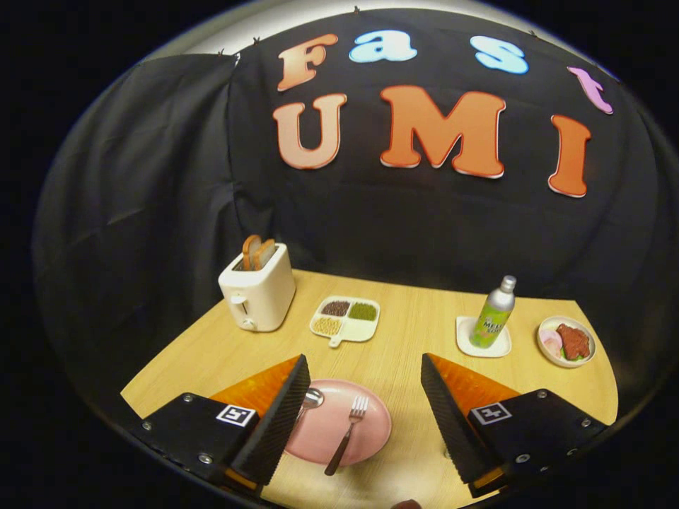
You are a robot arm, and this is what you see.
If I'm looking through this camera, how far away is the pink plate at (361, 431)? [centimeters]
Around 26 cm
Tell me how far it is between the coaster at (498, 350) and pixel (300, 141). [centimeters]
Around 92 cm
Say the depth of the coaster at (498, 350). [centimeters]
Around 38 cm
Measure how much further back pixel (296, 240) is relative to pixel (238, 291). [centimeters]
Around 49 cm
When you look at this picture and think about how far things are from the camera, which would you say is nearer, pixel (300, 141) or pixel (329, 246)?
Pixel (300, 141)
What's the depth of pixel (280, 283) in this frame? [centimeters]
Around 56 cm
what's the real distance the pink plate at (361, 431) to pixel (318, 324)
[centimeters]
Around 32 cm
